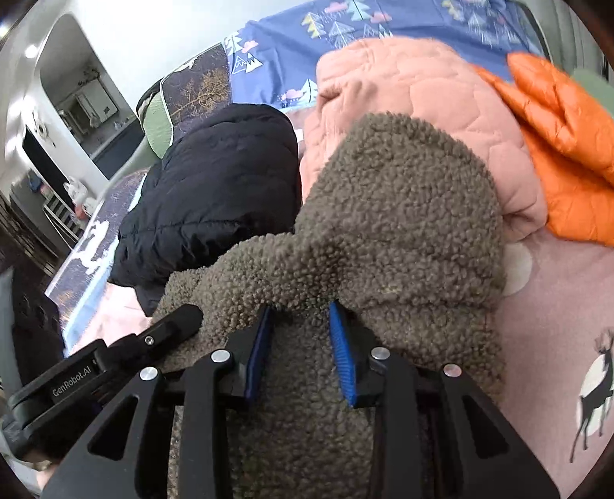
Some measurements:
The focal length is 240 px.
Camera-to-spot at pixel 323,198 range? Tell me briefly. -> 114 millimeters, roughly.
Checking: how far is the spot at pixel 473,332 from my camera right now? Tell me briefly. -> 91 millimeters, roughly.
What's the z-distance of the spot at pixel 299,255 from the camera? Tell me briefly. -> About 104 millimeters from the camera.
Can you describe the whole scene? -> In the foreground, a black two-fingered gripper pinches a fuzzy grey-brown fabric item. Behind it, black, pink and orange quilted items lie on patterned bedding with trees and animals. White curved walls and an opening can be seen at the upper left.
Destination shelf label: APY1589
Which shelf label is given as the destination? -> The destination shelf label is APY1589.
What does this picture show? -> A black gripper is holding a fuzzy grey-brown garment above a bed-like surface with several puffy pieces of clothing on it.
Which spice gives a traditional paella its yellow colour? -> Saffron
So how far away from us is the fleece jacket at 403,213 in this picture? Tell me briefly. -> I'd say 107 millimeters.
